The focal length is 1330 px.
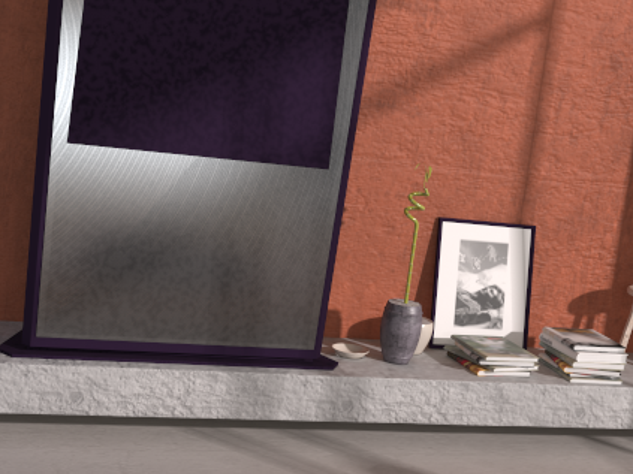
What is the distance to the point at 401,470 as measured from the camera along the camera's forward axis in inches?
194

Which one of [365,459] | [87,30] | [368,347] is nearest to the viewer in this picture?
[87,30]

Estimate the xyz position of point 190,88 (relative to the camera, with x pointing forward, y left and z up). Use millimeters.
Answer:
(4824, 452, 536)

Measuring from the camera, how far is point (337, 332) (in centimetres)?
565

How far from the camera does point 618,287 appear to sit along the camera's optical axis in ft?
19.7

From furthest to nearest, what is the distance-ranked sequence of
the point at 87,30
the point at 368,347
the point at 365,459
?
1. the point at 368,347
2. the point at 365,459
3. the point at 87,30

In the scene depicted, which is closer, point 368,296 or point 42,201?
point 42,201

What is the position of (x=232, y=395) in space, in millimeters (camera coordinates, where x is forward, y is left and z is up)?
(4946, 300, -573)

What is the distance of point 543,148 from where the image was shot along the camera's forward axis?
5.75 meters

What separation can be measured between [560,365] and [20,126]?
2.35 meters

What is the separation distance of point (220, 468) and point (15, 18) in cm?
182

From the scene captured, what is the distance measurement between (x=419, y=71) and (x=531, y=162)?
0.67m

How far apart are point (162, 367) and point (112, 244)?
0.48m

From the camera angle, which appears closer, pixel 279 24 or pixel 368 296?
pixel 279 24

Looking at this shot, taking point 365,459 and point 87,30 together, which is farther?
point 365,459

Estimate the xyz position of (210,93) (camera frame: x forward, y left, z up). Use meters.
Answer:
(4.85, 0.38, 0.52)

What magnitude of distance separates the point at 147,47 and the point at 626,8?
2222mm

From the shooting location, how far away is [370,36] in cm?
504

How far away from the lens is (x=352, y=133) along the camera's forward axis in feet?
16.6

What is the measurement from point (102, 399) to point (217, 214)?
765 mm

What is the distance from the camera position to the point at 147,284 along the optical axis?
4882 millimetres

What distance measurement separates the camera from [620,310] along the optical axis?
237 inches

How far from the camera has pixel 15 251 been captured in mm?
5201
